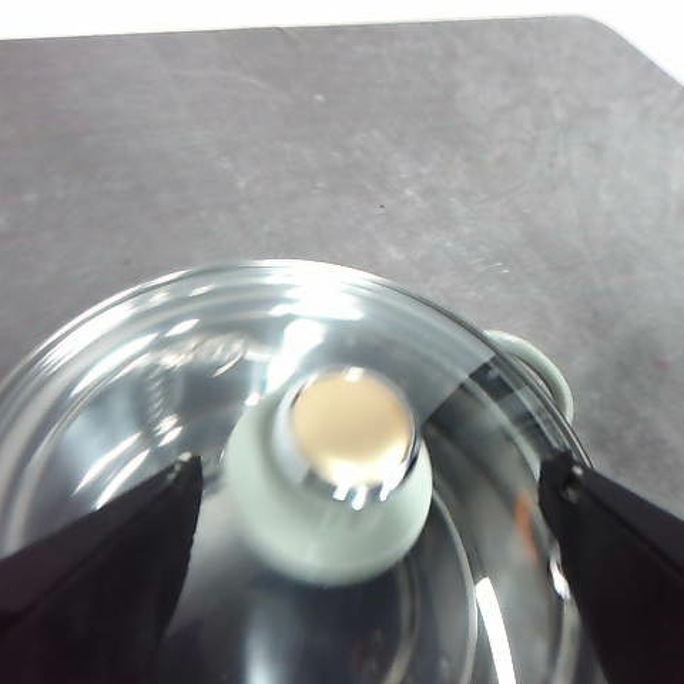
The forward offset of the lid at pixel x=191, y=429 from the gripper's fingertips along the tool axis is 0.167 meters.
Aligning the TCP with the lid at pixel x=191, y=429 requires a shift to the left.
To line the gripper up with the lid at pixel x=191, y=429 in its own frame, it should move 0.089 meters to the left and 0.079 meters down.
